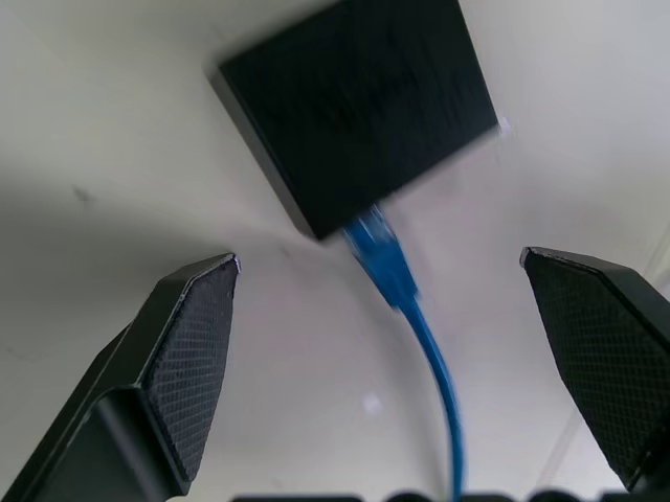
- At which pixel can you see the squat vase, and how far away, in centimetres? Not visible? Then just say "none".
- none
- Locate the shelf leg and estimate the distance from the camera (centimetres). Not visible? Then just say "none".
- none
